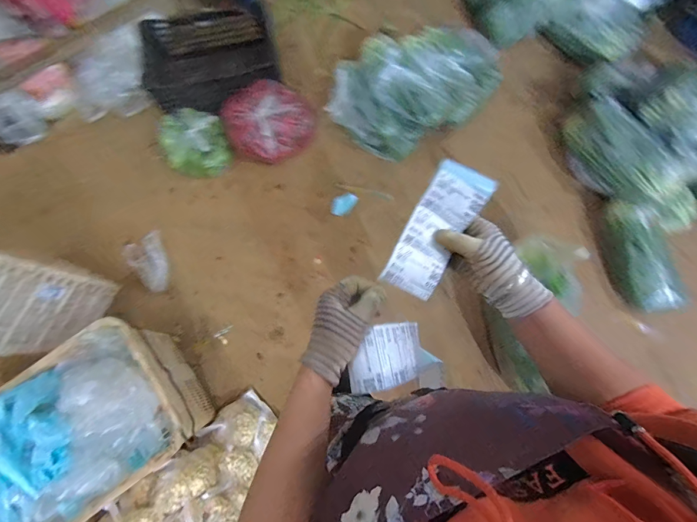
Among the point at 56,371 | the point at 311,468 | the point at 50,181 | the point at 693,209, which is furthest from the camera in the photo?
the point at 50,181

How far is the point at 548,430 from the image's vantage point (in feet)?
0.796

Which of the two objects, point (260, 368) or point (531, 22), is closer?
point (260, 368)

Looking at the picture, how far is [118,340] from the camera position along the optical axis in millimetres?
998

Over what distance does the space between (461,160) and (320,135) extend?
0.649m

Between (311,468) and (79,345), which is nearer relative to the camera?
(311,468)

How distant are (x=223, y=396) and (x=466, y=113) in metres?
1.518

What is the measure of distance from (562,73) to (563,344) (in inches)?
62.87

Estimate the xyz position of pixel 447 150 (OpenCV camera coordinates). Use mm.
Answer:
(430, -484, 1436)

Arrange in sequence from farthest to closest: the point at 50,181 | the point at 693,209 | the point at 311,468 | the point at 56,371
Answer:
the point at 50,181 → the point at 693,209 → the point at 56,371 → the point at 311,468

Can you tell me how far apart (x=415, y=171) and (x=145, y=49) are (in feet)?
4.275

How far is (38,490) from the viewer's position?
0.904 metres

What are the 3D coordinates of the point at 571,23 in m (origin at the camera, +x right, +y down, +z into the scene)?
(0.958, -1.024, 1.415)

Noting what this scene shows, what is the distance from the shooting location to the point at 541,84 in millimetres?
1524

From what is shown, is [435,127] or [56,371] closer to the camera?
[56,371]

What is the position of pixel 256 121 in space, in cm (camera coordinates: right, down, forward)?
(-38.4, -58.2, 137.0)

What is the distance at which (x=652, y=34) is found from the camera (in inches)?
58.11

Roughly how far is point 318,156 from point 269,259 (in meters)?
0.534

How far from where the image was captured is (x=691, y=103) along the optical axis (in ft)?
3.661

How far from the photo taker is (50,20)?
146.5 centimetres

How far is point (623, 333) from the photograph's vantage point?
1.325 meters

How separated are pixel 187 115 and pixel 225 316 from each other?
0.888 m

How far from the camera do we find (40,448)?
0.877 meters
